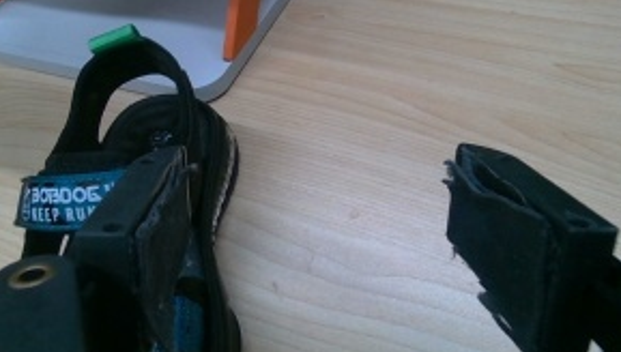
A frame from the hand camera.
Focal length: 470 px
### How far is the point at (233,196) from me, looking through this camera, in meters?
around 0.249m

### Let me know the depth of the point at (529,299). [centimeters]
around 7.8cm

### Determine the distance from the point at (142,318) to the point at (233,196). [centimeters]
around 17.8cm

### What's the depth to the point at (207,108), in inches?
around 9.6in

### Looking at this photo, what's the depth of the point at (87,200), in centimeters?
around 14.9cm

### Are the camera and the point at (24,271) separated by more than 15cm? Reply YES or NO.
NO

